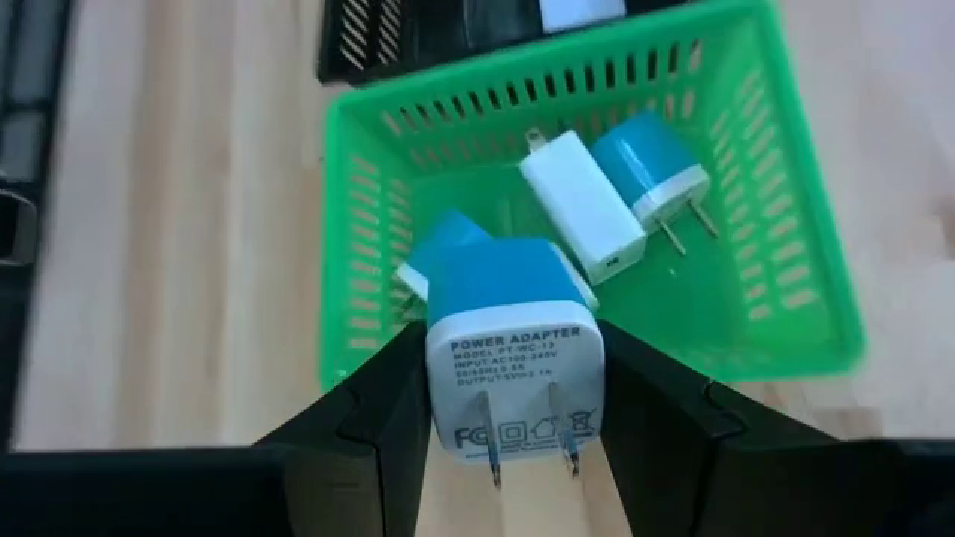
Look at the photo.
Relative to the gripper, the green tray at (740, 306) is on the right.
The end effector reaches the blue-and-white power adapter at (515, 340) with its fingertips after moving 0 cm left, 1 cm up and 2 cm back.
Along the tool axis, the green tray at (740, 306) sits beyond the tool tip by 6 cm.
